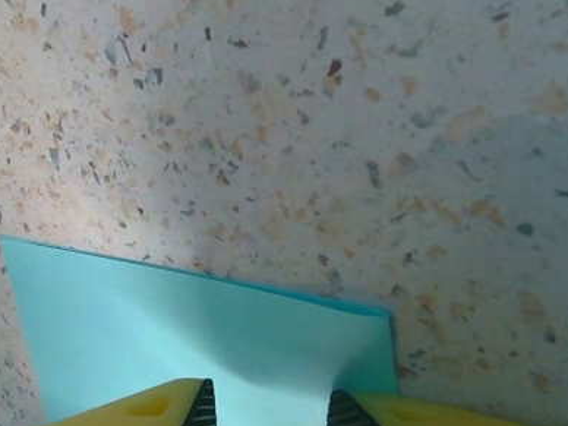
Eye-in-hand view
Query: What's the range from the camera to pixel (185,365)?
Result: Roughly 11.0 cm.
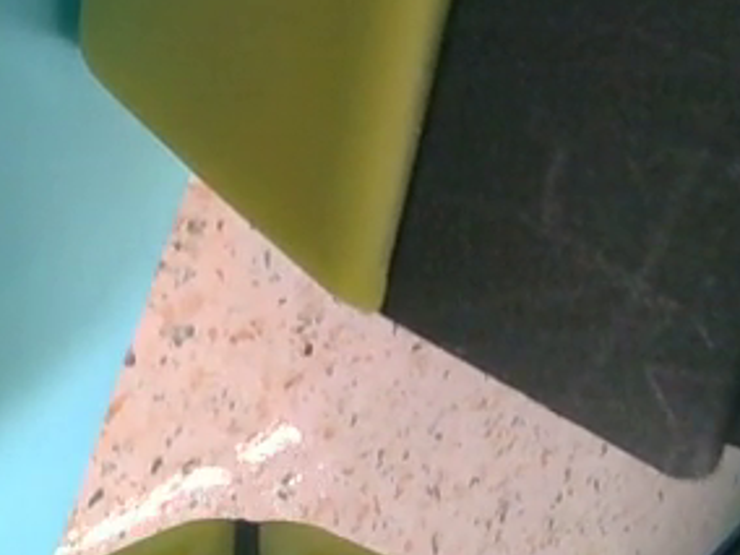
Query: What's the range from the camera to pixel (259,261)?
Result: Roughly 13.9 cm.
